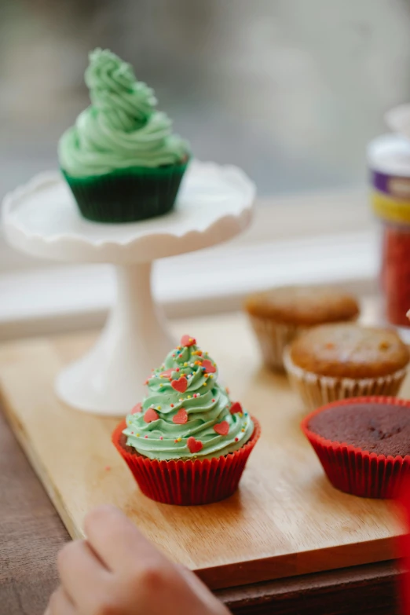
How far does the muffin seen at (121, 148) lie from the point of view of this shot?
(a) 7.4 inches (b) 14.9 inches (c) 29.8 inches (d) 59.8 inches
Answer: (c)
What's the range from the camera to the surface at (160, 501)?
(a) 28.3 inches (b) 43.2 inches (c) 18.6 inches
Answer: (a)
Relative to the camera, is the surface at (165, 16) nearer than the dark green cupcake liner seen at (128, 193)?
(a) Yes (b) No
Answer: (b)
Compute the depth of the red cupcake liner seen at (187, 474) in camera coordinates.
(a) 18.9 inches (b) 13.0 inches (c) 27.6 inches (d) 40.1 inches
Answer: (c)
is the surface at (105, 101) further away than 21 inches from cam
(a) Yes (b) No
Answer: (a)
In this picture, how far from the camera is the surface at (93, 38)?
(a) 96.6 inches (b) 23.7 inches (c) 37.8 inches (d) 60.5 inches
Answer: (c)
how far is it the dark green cupcake liner seen at (128, 193) to the red cupcake liner seen at (187, 474)
(a) 6.3 inches (b) 3.6 inches (c) 2.0 inches
Answer: (a)
